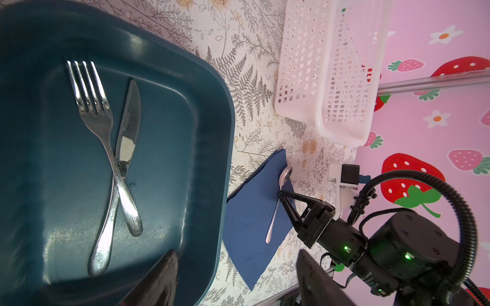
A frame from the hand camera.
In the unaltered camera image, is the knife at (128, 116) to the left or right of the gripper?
Left.
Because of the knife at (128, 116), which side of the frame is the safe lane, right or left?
Right.
